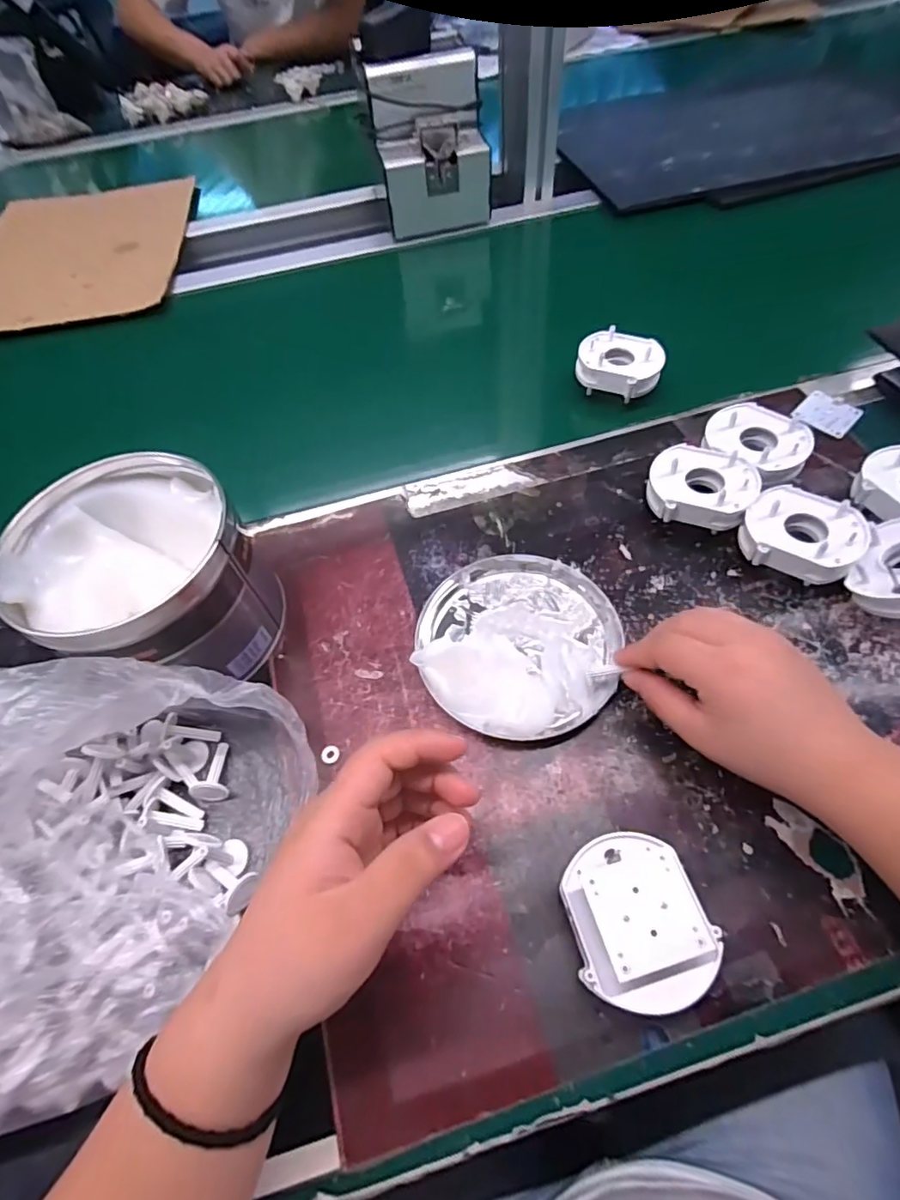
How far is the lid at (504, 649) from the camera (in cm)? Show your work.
Endpoints: (414, 645), (624, 645)
True size ≈ 13.4 cm
Size in pixels = 624 - 414 = 210 px
Focal length ≈ 550 px
Distance = focal length × true size / size in pixels = 550 × 13.4 / 210 = 35.1 cm
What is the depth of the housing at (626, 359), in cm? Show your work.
Endpoints: (575, 363), (666, 363)
True size ≈ 7.9 cm
Size in pixels = 666 - 575 = 91 px
Distance = focal length × true size / size in pixels = 550 × 7.9 / 91 = 47.7 cm
